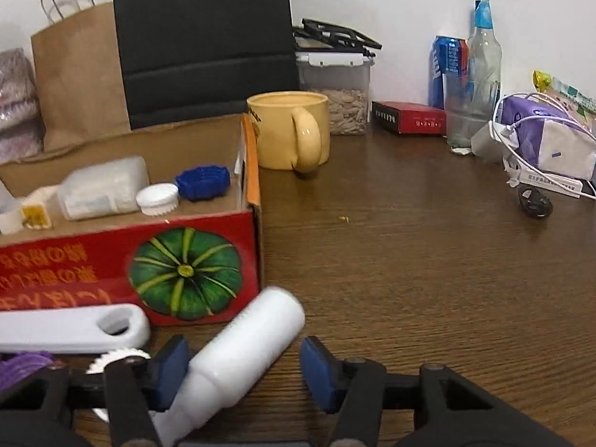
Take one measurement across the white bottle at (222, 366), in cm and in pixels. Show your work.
Real size ≈ 2.8 cm
Edge pixels: (204, 346), (247, 392)
Size in the image = √((247 - 204)² + (392 - 346)²) = 63 px
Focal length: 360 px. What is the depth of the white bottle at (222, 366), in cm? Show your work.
Distance from the camera = focal length · real size / size in the image = 360 · 2.8 / 63 = 16.0 cm
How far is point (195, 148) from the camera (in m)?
0.366
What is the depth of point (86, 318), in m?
0.184
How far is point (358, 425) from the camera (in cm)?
6.4
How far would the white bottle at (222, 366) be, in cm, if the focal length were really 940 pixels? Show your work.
Distance from the camera = focal length · real size / size in the image = 940 · 2.8 / 63 = 41.8 cm
